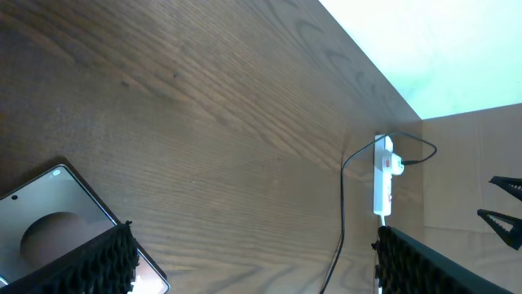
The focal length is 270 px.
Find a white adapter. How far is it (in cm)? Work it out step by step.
Location: (388, 167)
Edges: (388, 215), (389, 138)
Apparent size = sqrt((389 - 388)^2 + (215 - 138)^2) = 77 px
Actual size ≈ 19.9 cm
Depth = focal length * actual size / apparent size = 270 * 19.9 / 77 = 69.8 cm
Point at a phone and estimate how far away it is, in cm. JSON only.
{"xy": [53, 208], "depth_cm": 22.0}
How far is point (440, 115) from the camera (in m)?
1.004
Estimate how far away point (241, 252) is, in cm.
35.9
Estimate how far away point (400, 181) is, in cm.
81.4
